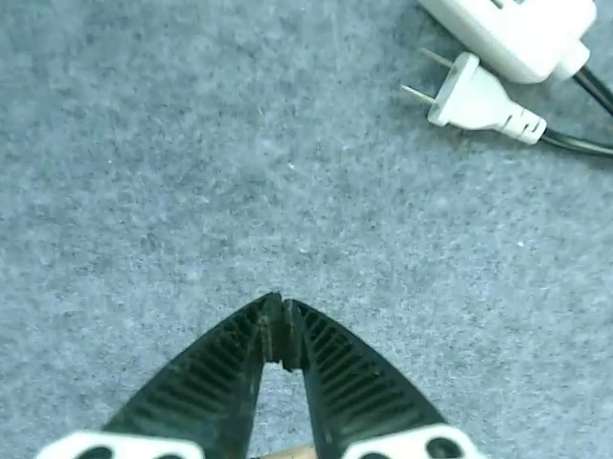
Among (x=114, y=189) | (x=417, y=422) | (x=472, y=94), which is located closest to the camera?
(x=417, y=422)

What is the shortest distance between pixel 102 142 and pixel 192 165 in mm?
33

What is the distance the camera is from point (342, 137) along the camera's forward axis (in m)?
0.157

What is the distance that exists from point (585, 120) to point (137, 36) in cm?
16.0

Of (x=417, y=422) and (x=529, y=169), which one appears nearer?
(x=417, y=422)

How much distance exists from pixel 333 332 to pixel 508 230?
9.3cm

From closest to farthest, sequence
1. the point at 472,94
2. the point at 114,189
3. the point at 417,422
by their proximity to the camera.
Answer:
the point at 417,422 → the point at 472,94 → the point at 114,189

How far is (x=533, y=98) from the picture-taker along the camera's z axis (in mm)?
153

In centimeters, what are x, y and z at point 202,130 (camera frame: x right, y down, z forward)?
(-4.2, -3.6, 15.6)

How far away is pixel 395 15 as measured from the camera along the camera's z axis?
146 millimetres

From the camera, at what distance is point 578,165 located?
0.524 ft

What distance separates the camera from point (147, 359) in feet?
0.603

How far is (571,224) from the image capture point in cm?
16.6

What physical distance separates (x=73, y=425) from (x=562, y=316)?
216mm

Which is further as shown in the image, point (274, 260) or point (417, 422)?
point (274, 260)

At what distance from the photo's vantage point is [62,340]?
7.13 inches

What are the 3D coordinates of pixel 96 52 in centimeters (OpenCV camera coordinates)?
(-7.6, -6.2, 14.9)

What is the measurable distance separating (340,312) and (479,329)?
0.058m

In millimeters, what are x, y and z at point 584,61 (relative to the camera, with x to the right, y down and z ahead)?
(83, -53, 135)

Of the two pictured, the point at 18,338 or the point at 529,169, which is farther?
the point at 18,338

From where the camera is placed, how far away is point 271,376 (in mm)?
185

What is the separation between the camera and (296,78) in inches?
5.95

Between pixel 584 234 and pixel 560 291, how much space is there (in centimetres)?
2.4
